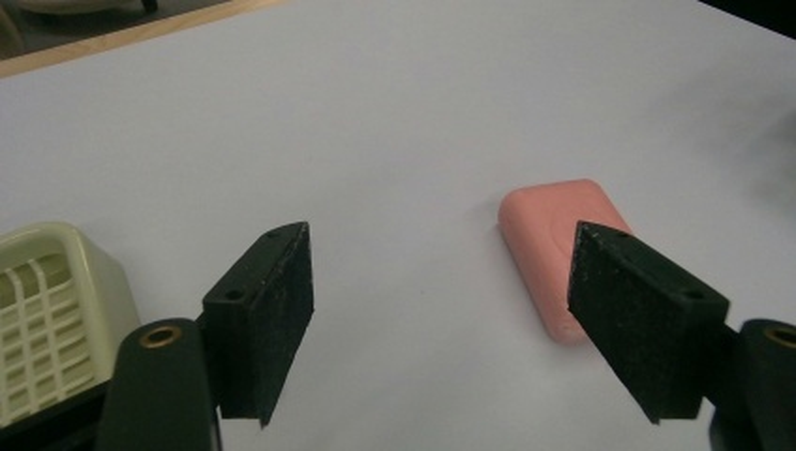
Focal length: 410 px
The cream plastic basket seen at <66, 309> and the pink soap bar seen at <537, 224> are 21.1 cm apart.
